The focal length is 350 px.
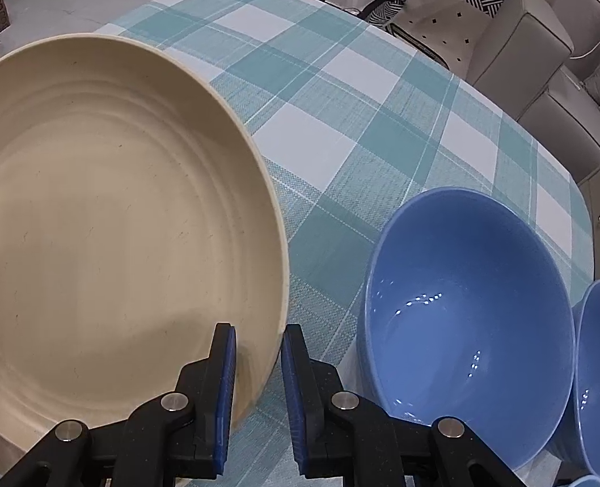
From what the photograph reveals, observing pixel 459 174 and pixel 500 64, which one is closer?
pixel 459 174

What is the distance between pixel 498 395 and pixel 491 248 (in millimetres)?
99

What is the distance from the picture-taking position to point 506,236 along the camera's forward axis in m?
0.21

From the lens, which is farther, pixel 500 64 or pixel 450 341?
pixel 500 64

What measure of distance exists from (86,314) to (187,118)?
0.09 meters

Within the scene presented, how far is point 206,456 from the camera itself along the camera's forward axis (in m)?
0.06

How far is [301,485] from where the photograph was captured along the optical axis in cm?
17.9

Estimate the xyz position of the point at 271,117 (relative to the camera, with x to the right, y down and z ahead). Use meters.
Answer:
(-0.024, -0.113, 0.297)

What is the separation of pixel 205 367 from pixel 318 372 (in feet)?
0.11

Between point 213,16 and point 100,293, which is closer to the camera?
point 100,293

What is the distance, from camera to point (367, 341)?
0.14 meters

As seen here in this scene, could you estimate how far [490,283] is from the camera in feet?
0.72

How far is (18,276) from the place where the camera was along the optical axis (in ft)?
0.40

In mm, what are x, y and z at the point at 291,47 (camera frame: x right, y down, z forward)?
(-4, -225, 355)

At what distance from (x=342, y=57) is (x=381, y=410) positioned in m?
0.39

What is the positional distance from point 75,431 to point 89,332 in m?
0.08

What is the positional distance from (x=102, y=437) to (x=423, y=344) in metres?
0.21

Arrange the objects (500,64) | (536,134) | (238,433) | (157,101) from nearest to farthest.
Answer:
1. (157,101)
2. (238,433)
3. (500,64)
4. (536,134)

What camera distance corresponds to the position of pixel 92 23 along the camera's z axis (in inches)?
38.00

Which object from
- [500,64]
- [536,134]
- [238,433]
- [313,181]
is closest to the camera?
[238,433]

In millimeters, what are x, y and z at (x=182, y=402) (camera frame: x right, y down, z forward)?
(-27, 38, 74)

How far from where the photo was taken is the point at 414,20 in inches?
57.18

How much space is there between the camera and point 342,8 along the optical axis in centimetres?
115.9
